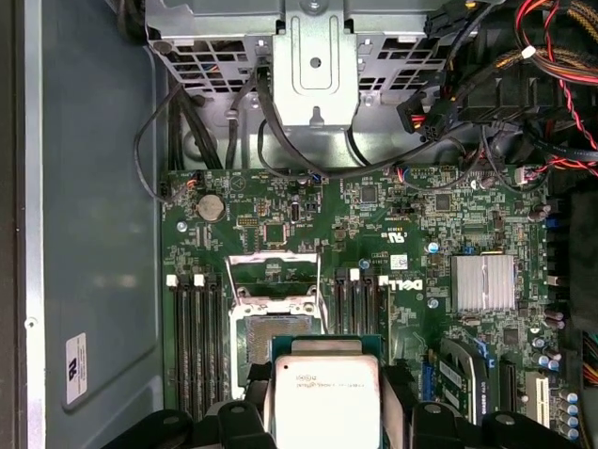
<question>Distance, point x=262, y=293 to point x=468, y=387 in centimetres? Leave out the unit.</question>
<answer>15</answer>
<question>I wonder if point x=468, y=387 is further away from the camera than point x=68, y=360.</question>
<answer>Yes</answer>
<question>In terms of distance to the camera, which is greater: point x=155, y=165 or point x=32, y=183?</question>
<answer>point x=155, y=165</answer>
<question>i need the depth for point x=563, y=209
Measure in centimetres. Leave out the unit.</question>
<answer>28</answer>
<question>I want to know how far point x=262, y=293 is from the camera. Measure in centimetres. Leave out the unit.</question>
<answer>29</answer>
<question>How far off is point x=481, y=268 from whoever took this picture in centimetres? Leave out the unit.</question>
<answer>28</answer>
